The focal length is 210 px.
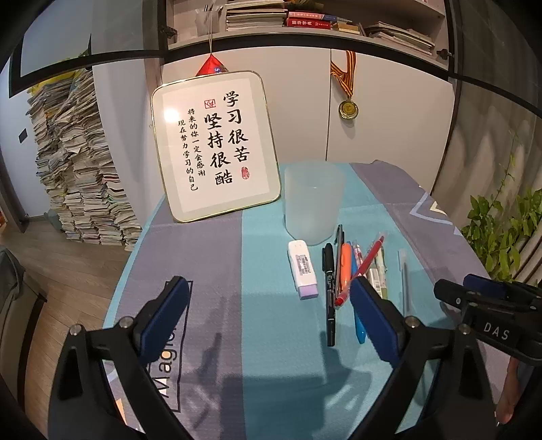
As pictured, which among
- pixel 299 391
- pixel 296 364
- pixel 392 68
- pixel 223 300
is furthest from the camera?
pixel 392 68

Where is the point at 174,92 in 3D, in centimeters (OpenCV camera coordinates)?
(-16.2, -21.2, 26.7)

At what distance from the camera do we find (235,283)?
23.9cm

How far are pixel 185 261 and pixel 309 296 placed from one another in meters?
0.169

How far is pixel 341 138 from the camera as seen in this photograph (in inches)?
24.67

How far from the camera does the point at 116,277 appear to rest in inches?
32.59

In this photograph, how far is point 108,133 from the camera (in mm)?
509

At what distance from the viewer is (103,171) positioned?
0.698 meters

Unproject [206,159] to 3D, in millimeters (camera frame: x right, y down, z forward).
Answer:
(-106, -99, 311)

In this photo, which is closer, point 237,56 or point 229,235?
point 229,235

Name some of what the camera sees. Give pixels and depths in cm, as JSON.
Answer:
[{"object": "white-and-lilac eraser", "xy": [302, 269], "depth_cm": 23.5}, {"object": "gold-rimmed calligraphy plaque", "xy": [217, 145], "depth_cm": 31.1}, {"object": "frosted plastic cup", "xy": [313, 199], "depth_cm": 23.5}, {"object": "black marker", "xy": [329, 294], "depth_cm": 21.8}, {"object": "orange highlighter", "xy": [345, 267], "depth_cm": 23.8}]

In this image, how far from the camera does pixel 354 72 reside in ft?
1.573

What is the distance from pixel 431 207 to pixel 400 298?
0.251 meters

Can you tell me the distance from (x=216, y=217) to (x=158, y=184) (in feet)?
1.537

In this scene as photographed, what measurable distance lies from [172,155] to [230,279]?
0.213 m

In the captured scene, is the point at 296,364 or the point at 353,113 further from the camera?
the point at 353,113

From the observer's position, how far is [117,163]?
1.932ft

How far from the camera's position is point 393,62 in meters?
0.436
